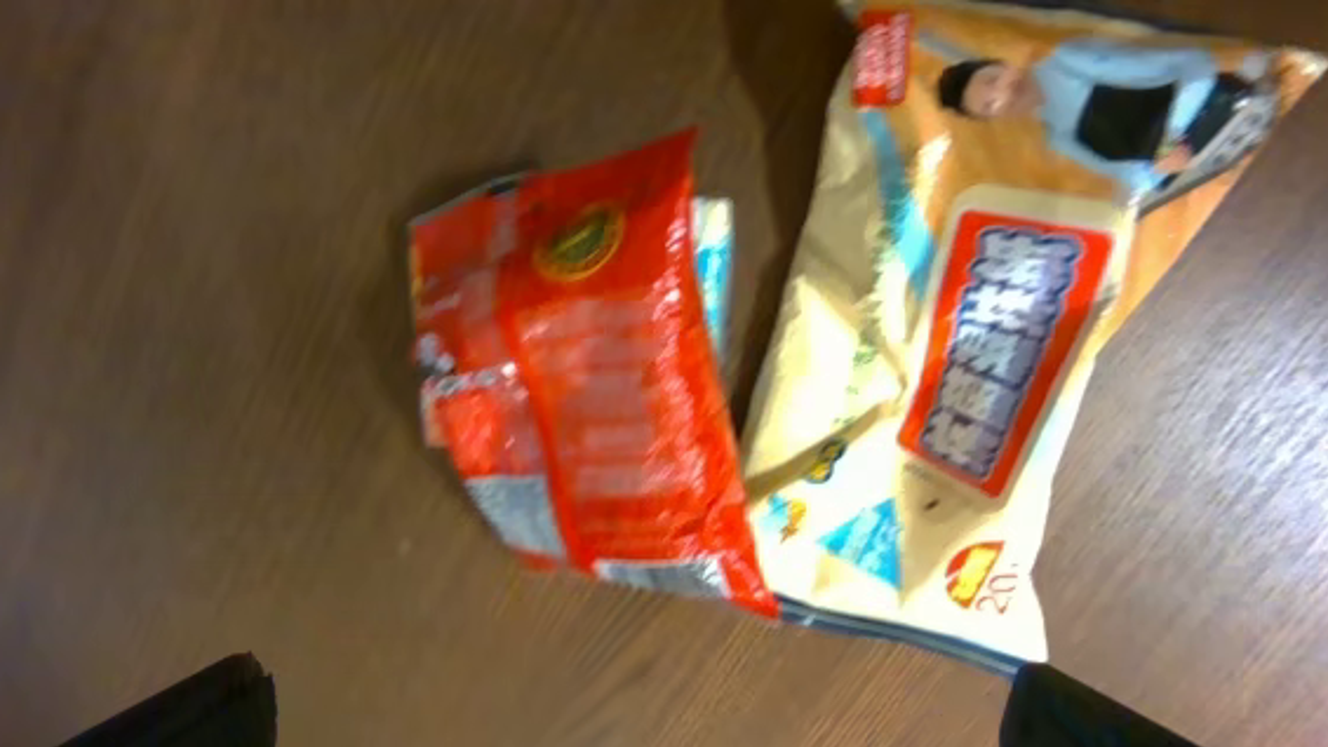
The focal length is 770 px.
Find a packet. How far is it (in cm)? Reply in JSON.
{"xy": [577, 414], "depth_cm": 23.9}
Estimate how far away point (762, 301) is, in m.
0.284
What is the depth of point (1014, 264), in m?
0.235
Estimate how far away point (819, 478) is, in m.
0.271
